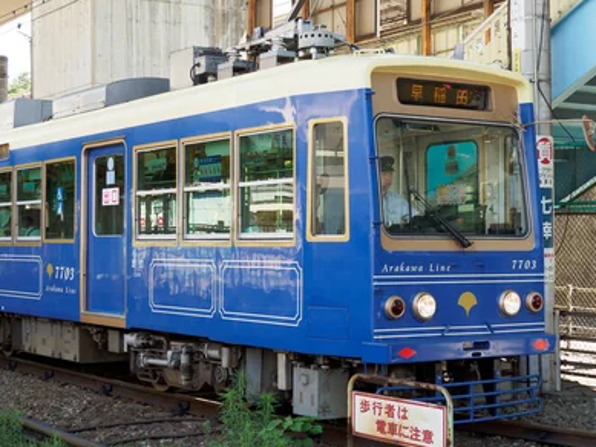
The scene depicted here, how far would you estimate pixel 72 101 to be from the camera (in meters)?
12.9

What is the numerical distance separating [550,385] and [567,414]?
38.3 inches

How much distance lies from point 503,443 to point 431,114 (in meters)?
2.86

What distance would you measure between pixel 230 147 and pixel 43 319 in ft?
17.3

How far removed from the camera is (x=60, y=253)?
12.2 m

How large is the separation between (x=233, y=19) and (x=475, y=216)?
1421 centimetres

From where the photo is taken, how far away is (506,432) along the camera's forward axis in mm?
9020

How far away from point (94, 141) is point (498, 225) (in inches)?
189

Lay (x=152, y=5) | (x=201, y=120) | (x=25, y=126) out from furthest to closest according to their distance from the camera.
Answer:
(x=152, y=5) > (x=25, y=126) > (x=201, y=120)

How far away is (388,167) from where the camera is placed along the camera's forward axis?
8235 mm

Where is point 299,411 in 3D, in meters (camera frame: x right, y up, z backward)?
(0.01, -1.55, -8.66)

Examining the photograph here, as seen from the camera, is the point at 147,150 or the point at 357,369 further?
the point at 147,150

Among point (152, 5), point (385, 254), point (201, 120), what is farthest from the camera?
point (152, 5)

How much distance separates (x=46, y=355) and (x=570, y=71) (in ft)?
25.2

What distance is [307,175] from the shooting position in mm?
8408

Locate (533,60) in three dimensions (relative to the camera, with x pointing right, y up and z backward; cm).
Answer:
(248, 172, -1108)

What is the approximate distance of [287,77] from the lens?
8.71 meters

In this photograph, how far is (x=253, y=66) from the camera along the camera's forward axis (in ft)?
33.4

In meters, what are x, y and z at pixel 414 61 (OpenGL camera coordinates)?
(0.94, 1.30, -8.46)

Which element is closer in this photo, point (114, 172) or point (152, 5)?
point (114, 172)

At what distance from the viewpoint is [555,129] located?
13.1 m

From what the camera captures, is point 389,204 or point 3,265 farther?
point 3,265

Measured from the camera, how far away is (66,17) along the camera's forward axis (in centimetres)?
2097
